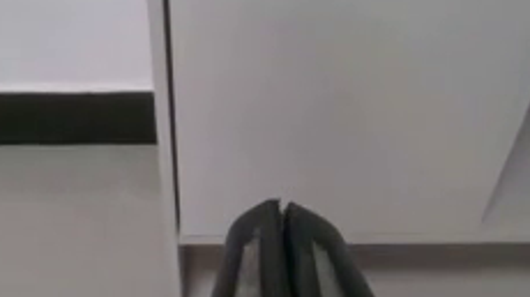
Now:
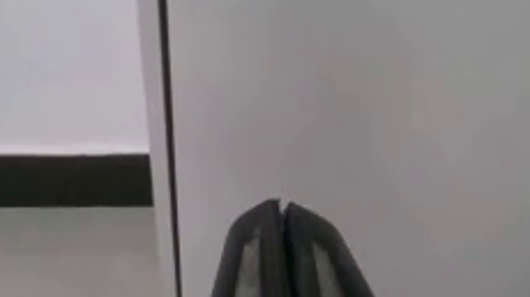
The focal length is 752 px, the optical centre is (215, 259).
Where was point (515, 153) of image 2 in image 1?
[464, 40]
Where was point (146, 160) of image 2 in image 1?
[150, 101]
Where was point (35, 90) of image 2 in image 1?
[45, 29]
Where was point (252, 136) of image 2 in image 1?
[239, 23]
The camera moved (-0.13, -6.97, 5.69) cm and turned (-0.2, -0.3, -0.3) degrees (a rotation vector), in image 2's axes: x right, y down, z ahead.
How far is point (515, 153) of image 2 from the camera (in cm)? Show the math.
In image 1: (464, 40)
Lens distortion: small
With the camera's turn undone = (464, 40) rotated by (0.2, 0.3, 0.3) degrees = (470, 38)
Disparity in y = 38 − 153 = -115 px
Pixels from centre = 38 − 259 = -221 px
Depth = (focal length × move down − pixels from centre × move ahead) ÷ disparity = (752 × (-6.97) − (-221) × 5.69) ÷ (-115) = (-5241.44 − (-1257.49)) ÷ (-115) = -3983.95 ÷ (-115) = 34.6 cm
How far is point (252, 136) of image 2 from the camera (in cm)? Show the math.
In image 1: (239, 23)
Lens distortion: small
With the camera's turn undone = (239, 23) rotated by (0.2, 0.3, 0.3) degrees = (244, 20)
Disparity in y = 20 − 136 = -116 px
Pixels from centre = 20 − 259 = -239 px
Depth = (focal length × move down − pixels from centre × move ahead) ÷ disparity = (752 × (-6.97) − (-239) × 5.69) ÷ (-116) = (-5241.44 − (-1359.91)) ÷ (-116) = -3881.53 ÷ (-116) = 33.5 cm
